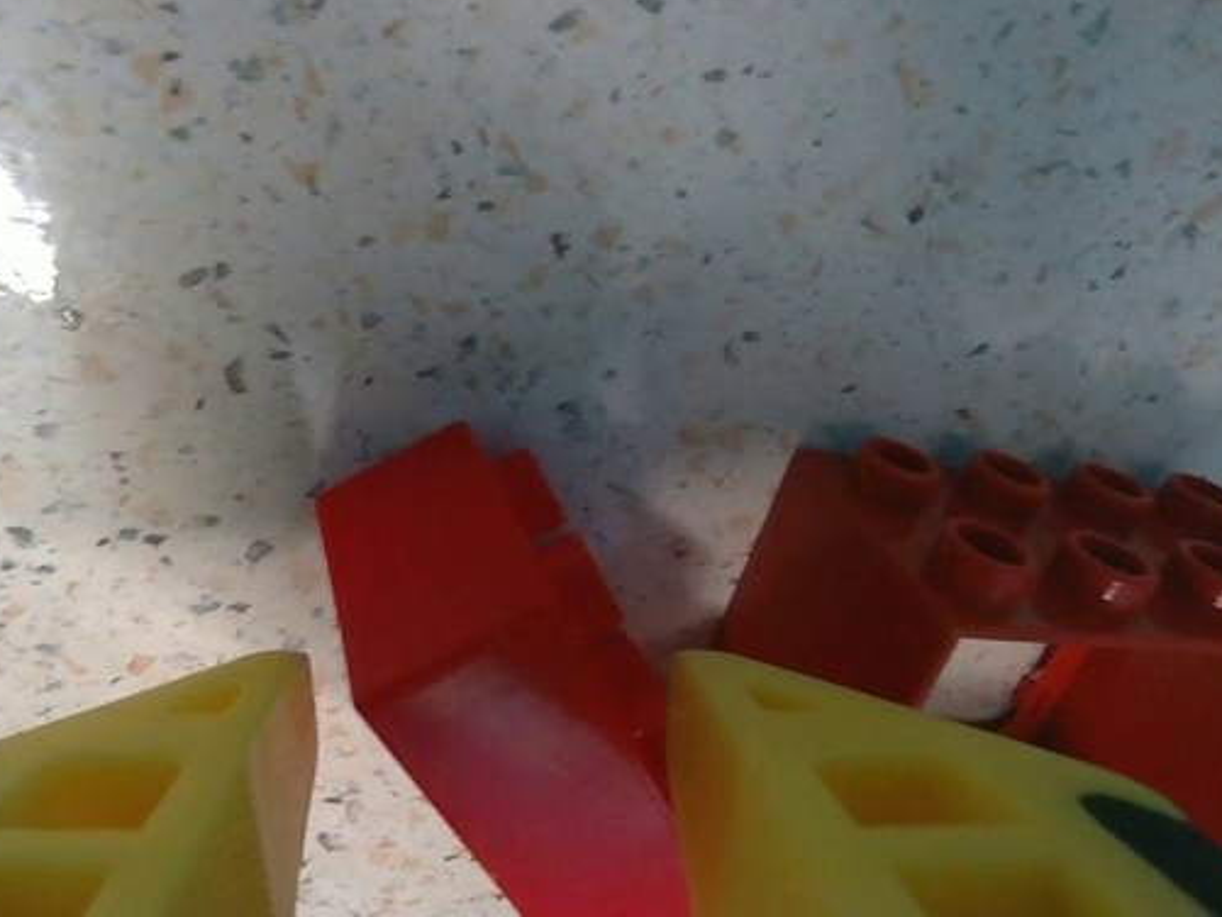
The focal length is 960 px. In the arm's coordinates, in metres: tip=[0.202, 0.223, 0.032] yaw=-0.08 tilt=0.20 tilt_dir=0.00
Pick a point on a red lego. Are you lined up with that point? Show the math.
Red lego: pixel (452, 588)
Going straight down, the gripper lands at: (488, 696)
Offset right in the image ≈ -0.003 m
Offset up in the image ≈ 0.015 m
Image right, in the arm's axes = (cos(yaw), sin(yaw)) = (cos(-0.08), sin(-0.08)) = (0.997, -0.080)
Image up, in the arm's axes = (-sin(yaw), cos(yaw)) = (0.080, 0.997)
Move = offset right × image right + offset up × image up = -0.003 × (0.997, -0.080) + 0.015 × (0.080, 0.997) = (-0.002, 0.015) m
Target = tip + move = (0.202, 0.223) + (-0.002, 0.015) = (0.200, 0.238) m
Distance to move = √((-0.002)² + 0.015²) = 0.015 m
Lined up (within 0.02 m)? 0.015 < 0.02, so yes
